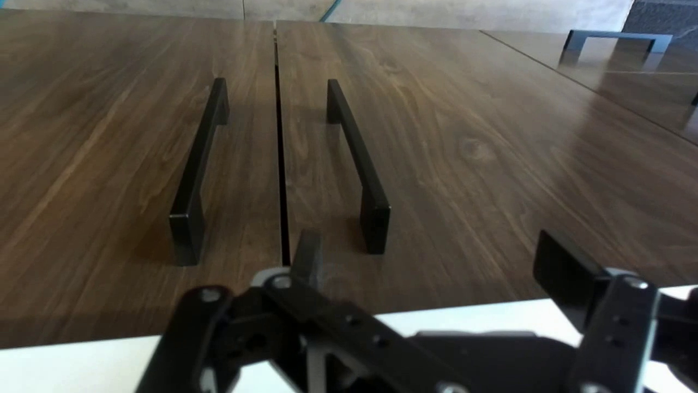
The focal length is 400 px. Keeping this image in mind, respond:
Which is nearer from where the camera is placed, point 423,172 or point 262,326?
point 262,326

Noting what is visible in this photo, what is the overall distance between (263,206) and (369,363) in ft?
0.674

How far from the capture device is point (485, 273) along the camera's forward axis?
0.233 metres

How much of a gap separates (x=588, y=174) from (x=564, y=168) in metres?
0.019

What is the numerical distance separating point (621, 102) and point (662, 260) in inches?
13.39

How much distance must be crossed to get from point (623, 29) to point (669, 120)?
2.331ft

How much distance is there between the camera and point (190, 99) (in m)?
0.418

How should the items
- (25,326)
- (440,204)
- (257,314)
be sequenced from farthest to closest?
(440,204)
(25,326)
(257,314)

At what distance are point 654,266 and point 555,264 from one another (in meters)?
0.158

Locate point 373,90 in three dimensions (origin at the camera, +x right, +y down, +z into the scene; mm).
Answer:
(26, -129, 481)

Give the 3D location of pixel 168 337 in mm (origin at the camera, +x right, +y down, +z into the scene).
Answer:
(-42, 32, 92)

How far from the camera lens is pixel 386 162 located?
333 mm

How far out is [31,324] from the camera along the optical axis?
0.183 m

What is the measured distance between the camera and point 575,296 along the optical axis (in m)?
0.132

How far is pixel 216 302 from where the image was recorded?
10.4 centimetres

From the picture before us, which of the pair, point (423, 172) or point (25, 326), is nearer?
point (25, 326)

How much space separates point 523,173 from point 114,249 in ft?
0.999

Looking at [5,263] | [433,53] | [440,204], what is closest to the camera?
[5,263]

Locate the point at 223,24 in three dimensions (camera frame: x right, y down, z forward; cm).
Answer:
(-23.2, -31.4, 72.5)

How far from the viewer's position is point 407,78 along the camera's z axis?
53.3 cm

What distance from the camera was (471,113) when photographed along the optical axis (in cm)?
44.4

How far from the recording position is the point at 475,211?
0.935 ft

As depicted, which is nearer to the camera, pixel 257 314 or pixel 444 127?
pixel 257 314
